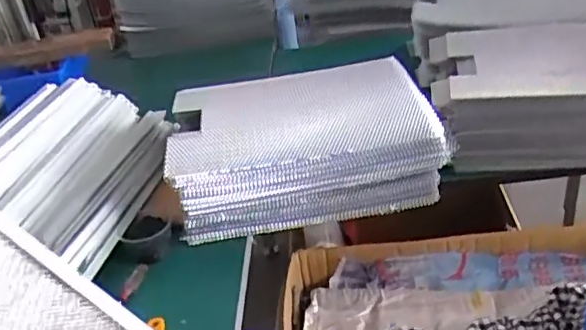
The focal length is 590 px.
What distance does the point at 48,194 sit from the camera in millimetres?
746

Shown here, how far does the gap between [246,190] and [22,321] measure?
384 mm

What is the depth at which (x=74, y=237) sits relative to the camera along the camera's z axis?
0.73 m

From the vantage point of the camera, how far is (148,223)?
77.6cm

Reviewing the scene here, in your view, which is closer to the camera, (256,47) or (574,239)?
(574,239)

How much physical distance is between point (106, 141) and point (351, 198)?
1.221ft

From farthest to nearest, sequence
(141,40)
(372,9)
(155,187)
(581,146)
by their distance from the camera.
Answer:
1. (141,40)
2. (372,9)
3. (155,187)
4. (581,146)

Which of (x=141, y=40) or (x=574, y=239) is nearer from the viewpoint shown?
(x=574, y=239)

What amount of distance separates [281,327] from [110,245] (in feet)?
0.97

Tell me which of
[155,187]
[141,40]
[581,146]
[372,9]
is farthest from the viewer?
[141,40]

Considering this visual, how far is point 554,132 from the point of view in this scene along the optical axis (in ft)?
2.43

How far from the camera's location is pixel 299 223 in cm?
78.8

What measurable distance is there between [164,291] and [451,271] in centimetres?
43.6

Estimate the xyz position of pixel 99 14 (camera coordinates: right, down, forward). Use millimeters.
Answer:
(-448, -350, 1397)

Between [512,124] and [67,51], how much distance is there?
89.0cm

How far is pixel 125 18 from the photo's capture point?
128.9cm

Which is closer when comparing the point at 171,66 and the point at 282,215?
the point at 282,215

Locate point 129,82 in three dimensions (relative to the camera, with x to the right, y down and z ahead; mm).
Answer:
(-376, -191, 1384)

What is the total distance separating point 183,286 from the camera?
0.75 metres

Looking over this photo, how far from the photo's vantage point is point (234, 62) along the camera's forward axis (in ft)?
4.78

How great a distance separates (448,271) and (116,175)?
51.4 cm

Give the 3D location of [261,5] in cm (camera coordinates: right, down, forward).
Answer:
(-7.0, -35.7, 131.7)

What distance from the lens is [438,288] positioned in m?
0.91
